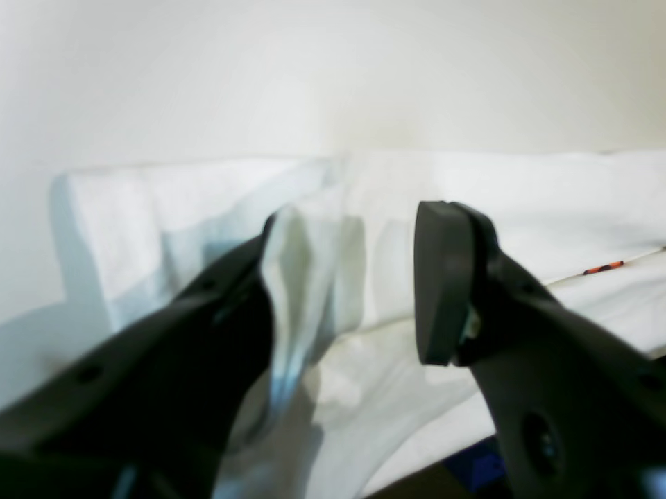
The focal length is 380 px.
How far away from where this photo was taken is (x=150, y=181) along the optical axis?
0.14m

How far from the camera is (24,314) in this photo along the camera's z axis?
0.13m

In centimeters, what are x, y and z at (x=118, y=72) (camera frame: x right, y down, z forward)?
(-6.8, -5.7, 13.0)

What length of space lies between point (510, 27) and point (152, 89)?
16.8 cm

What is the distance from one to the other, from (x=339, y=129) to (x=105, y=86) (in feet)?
0.27

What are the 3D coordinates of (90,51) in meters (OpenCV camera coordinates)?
(-0.075, -0.062, 0.127)

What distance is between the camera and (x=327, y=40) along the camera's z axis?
0.15 metres

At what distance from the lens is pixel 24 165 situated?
12.6 cm

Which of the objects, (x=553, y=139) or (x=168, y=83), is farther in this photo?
(x=553, y=139)

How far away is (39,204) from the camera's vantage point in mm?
129

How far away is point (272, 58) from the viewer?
0.478 feet

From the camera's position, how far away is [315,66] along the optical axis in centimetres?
15.2

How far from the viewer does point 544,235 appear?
19.5 centimetres

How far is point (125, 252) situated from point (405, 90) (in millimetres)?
130

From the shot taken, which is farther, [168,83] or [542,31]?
[542,31]

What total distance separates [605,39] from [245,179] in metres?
0.23

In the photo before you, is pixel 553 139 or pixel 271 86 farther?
pixel 553 139

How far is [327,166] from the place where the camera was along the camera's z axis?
0.16 meters

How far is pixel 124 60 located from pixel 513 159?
17.7cm

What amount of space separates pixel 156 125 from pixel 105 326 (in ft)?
0.23

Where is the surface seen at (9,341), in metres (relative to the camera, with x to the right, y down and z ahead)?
(-0.104, 0.030, 0.133)
